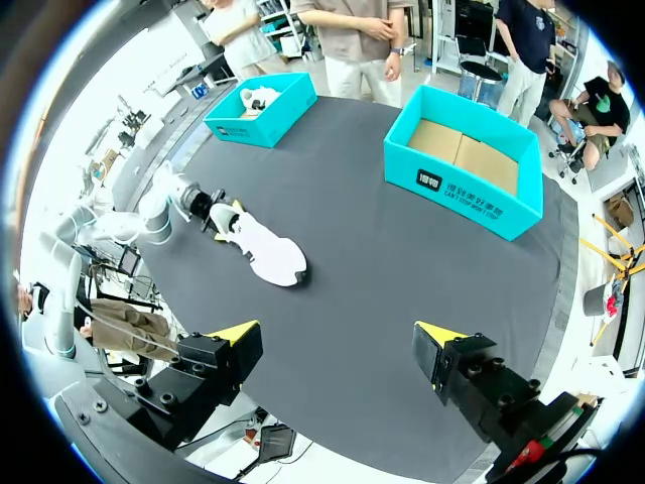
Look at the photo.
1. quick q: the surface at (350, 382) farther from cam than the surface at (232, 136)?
Nope
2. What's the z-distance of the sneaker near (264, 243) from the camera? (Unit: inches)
17.7
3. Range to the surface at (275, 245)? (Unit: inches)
17.8
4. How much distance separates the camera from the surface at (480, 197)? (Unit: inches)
14.0
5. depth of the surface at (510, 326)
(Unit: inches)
13.6
